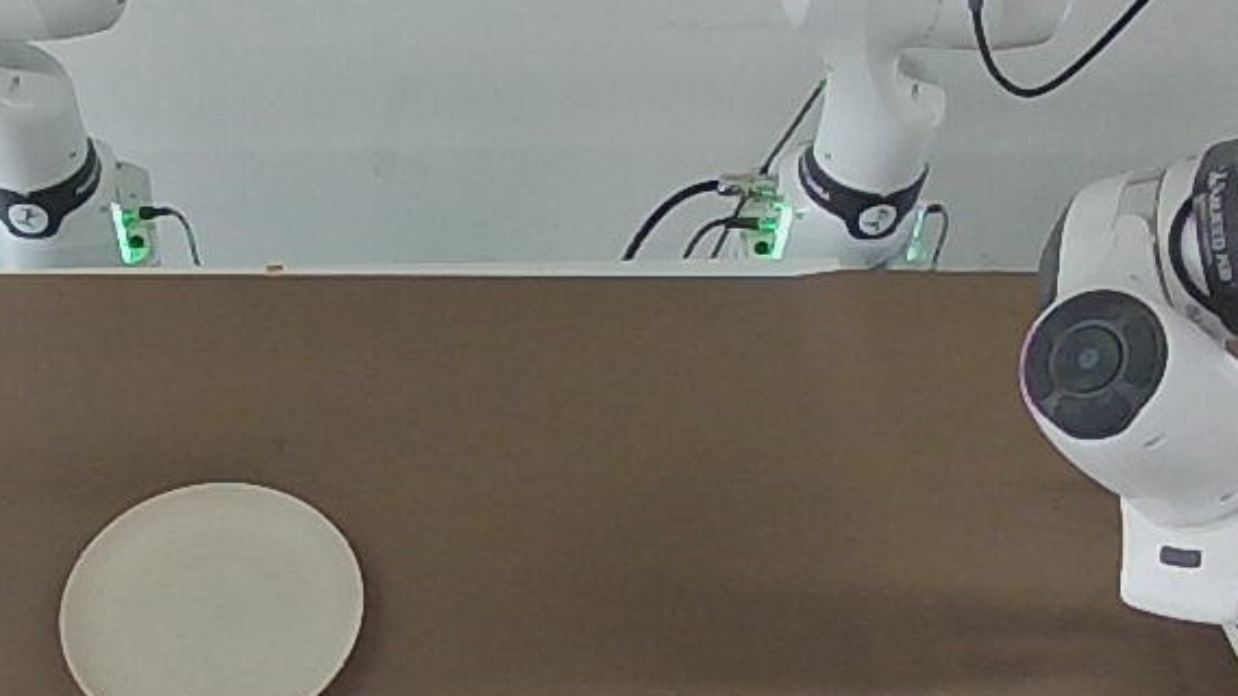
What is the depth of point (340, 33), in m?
1.75
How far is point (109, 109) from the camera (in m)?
1.83
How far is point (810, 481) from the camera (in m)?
1.11
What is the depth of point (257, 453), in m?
1.12
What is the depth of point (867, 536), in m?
1.08
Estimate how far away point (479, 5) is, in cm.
172.5
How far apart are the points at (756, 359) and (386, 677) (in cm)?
46.4
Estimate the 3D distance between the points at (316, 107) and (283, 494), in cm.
95.2
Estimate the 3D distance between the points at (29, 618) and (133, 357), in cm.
27.5
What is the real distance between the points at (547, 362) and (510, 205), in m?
0.88
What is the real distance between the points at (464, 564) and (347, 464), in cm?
14.0
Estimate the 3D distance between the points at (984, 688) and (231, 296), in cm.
72.4
